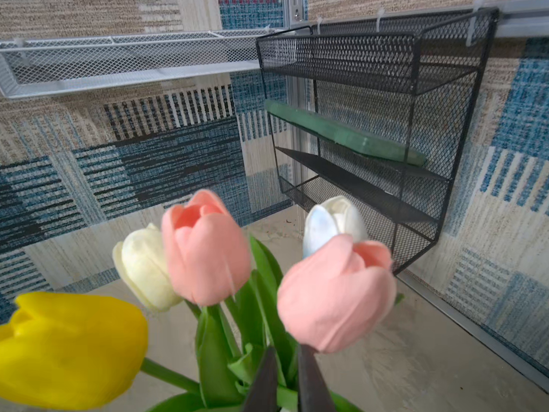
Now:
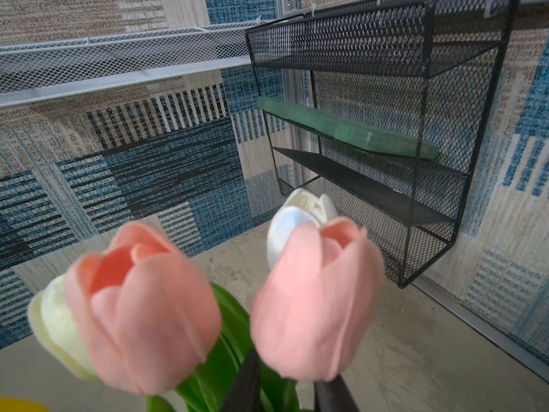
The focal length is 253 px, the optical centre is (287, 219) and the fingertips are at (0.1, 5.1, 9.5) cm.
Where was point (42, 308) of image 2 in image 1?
[122, 254]
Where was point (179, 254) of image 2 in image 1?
[227, 217]
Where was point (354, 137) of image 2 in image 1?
[352, 141]
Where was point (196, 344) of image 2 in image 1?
[230, 279]
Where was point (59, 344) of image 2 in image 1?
[133, 279]
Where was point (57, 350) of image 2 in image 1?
[131, 283]
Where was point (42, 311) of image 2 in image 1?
[123, 256]
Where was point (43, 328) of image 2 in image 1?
[123, 268]
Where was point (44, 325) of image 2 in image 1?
[123, 266]
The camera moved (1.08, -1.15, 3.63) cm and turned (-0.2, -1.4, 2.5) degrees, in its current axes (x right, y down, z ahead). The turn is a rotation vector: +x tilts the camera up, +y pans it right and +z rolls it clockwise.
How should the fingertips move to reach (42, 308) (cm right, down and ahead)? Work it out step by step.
In image 1: (122, 254)
Lens distortion: small
Without the rotation = (122, 254) rotated by (0.2, 1.4, -2.5) degrees = (132, 259)
Disparity in x = 132 - 42 = 90 px
Pixels from centre = 132 - 287 = -155 px
Depth = (focal length * move right - pixels from centre * move ahead) / disparity = (253 * 1.08 - (-155) * 3.63) / 90 = (273.24 - (-562.65)) / 90 = 835.89 / 90 = 9.3 cm
Right of the camera: about -9.0 cm
Down from the camera: about 3.1 cm
From the fingertips = (right, down, depth) - fingertips = (-9.0, 3.1, 9.3) - (0.1, 5.1, 9.5) = (-9.1, -2.0, -0.2) cm
Between the fingers? no
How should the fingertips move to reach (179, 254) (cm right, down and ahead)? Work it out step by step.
In image 1: (227, 217)
Lens distortion: small
Without the rotation = (227, 217) rotated by (0.2, 1.4, -2.5) degrees = (233, 219)
Disparity in x = 233 - 179 = 54 px
Pixels from centre = 233 - 287 = -54 px
Depth = (focal length * move right - pixels from centre * move ahead) / disparity = (253 * 1.08 - (-54) * 3.63) / 54 = (273.24 - (-196.02)) / 54 = 469.26 / 54 = 8.7 cm
Right of the camera = (x - centre x) * depth / focal length = (179 - 287) * 8.7 / 253 = -3.7 cm
Down from the camera = (y - centre y) * depth / focal length = (254 - 219) * 8.7 / 253 = 1.2 cm
From the fingertips = (right, down, depth) - fingertips = (-3.7, 1.2, 8.7) - (0.1, 5.1, 9.5) = (-3.8, -3.9, -0.8) cm
Between the fingers? no
